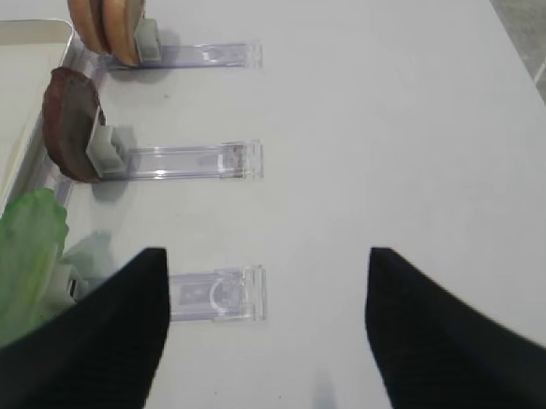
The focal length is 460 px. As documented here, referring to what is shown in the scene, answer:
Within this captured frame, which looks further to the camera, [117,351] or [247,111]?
[247,111]

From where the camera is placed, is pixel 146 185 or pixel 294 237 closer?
pixel 294 237

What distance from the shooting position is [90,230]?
37.1 centimetres

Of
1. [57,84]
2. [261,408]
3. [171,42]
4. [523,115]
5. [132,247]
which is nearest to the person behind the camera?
[261,408]

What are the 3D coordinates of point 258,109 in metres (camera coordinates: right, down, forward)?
(-0.015, -0.094, 0.443)

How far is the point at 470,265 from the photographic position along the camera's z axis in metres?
0.345

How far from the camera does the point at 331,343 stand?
315 mm

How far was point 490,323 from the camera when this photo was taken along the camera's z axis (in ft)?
0.275

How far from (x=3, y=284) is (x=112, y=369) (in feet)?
0.670

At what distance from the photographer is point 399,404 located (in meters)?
0.102

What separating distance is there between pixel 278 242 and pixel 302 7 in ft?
1.056

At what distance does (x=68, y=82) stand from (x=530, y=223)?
0.369 meters

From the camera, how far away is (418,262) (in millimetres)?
347

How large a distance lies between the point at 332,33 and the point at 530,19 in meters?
1.799

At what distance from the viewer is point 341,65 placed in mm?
477

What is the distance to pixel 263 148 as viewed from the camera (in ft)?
1.360

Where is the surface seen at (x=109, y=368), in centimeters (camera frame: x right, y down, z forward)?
(-2.9, 2.8, 8.1)

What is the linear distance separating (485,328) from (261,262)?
274 mm

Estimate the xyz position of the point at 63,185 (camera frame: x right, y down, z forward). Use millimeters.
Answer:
(-182, -16, 397)

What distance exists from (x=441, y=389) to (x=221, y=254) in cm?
28.5

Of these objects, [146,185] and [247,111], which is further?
[247,111]

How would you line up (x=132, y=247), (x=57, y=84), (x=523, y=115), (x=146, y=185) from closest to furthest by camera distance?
(x=57, y=84), (x=132, y=247), (x=146, y=185), (x=523, y=115)

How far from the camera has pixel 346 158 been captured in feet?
1.328
